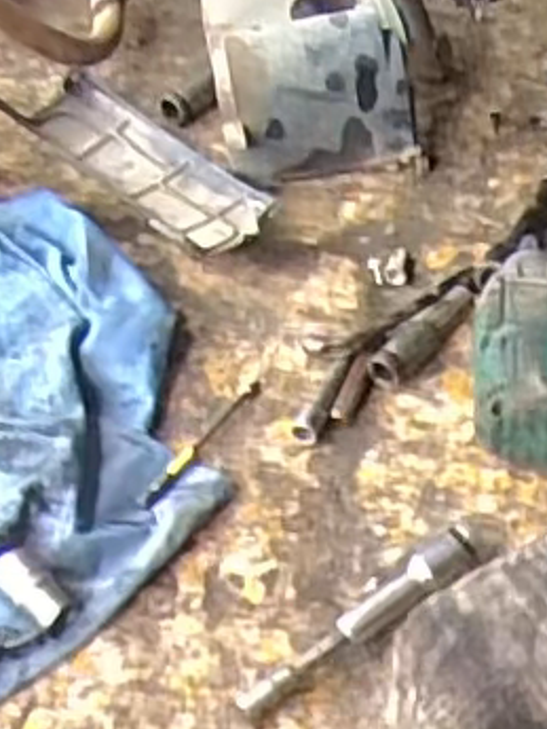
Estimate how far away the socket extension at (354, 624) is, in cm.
53.1
